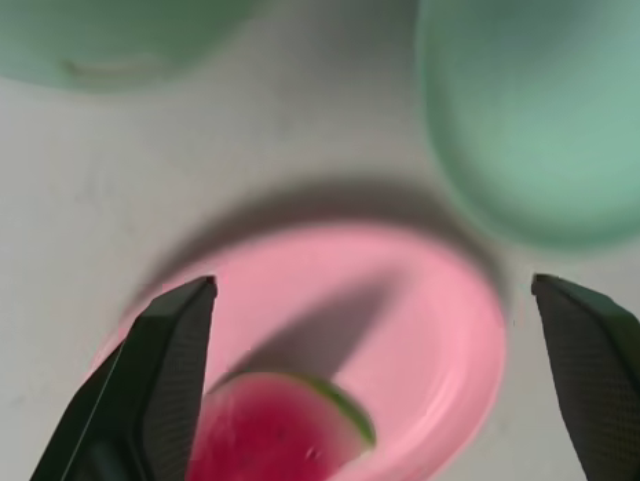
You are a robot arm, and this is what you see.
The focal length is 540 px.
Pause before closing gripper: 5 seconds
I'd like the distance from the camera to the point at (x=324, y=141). approximately 0.213 m
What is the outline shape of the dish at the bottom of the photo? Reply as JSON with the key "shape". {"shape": "oval"}
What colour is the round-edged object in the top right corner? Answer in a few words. Light green
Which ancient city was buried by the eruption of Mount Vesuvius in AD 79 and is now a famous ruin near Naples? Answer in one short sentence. The city was Pompeii.
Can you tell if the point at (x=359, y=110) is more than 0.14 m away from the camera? yep
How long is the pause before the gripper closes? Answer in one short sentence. The pause before the gripper closes is 5 seconds.
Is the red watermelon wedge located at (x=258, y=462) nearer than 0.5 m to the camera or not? yep
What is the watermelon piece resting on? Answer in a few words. A pink plate
